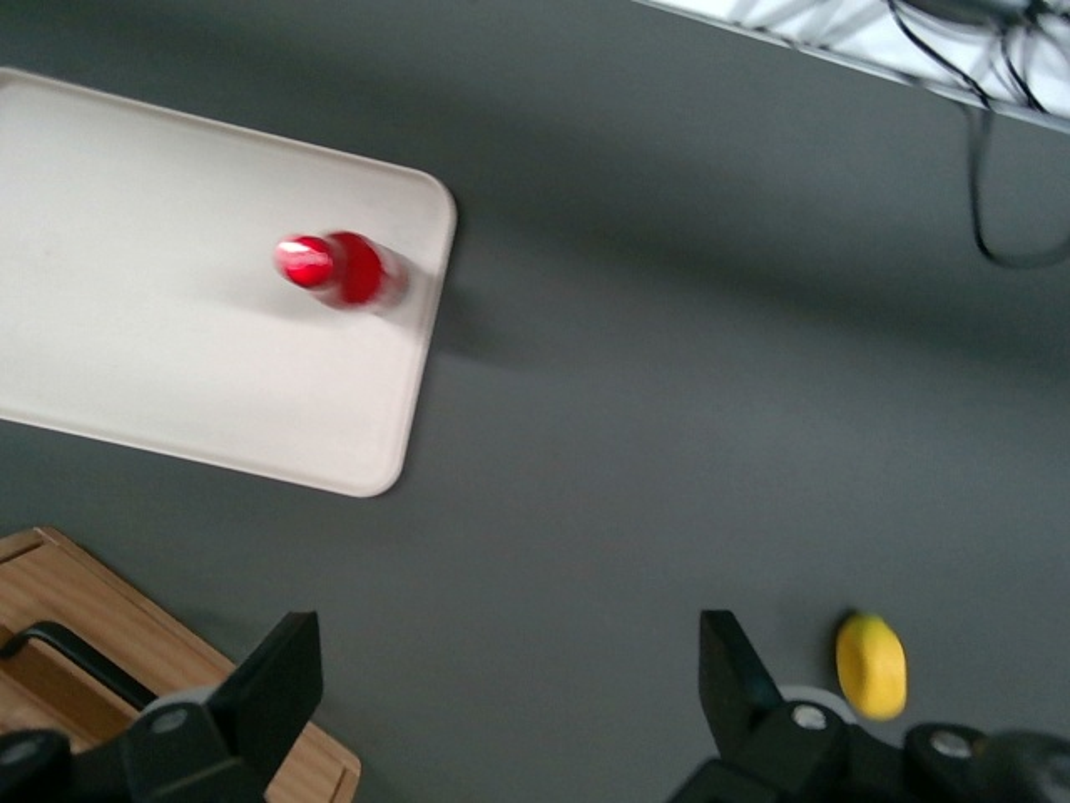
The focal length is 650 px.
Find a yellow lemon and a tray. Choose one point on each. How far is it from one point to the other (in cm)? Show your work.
Yellow lemon: at (871, 666), depth ~ 52.8 cm
Tray: at (149, 318), depth ~ 51.5 cm
Offset across the image ~ 65.5 cm
Depth offset = 52.8 - 51.5 = 1.3 cm
Straight-line distance = sqrt(offset across the image**2 + depth offset**2) = sqrt(65.5**2 + 1.3**2) = 65.5 cm
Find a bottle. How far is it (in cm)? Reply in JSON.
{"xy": [338, 271], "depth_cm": 36.0}
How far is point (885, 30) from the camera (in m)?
0.513
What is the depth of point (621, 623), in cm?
56.5
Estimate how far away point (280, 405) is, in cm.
52.8
